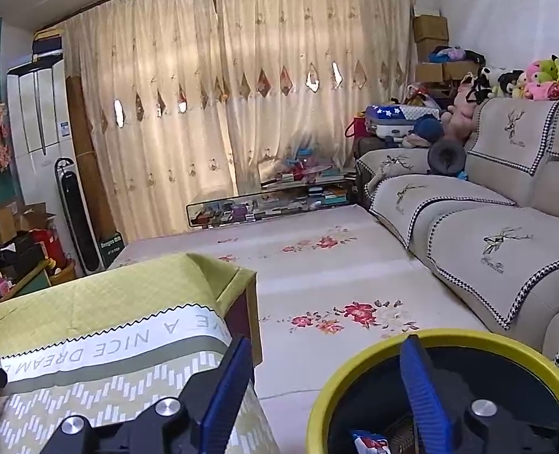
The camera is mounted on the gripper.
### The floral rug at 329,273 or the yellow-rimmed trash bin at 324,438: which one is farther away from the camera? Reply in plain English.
My answer is the floral rug.

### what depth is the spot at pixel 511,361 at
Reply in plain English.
It's about 25cm away.

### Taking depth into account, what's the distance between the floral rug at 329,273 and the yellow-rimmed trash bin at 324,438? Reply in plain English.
Estimated: 130cm.

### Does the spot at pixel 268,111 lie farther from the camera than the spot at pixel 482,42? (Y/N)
Y

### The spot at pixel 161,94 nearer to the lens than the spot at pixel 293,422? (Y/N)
N

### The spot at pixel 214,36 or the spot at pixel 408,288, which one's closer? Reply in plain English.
The spot at pixel 408,288 sits closer.

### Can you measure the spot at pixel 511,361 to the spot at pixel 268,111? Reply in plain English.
Straight line: 271cm.

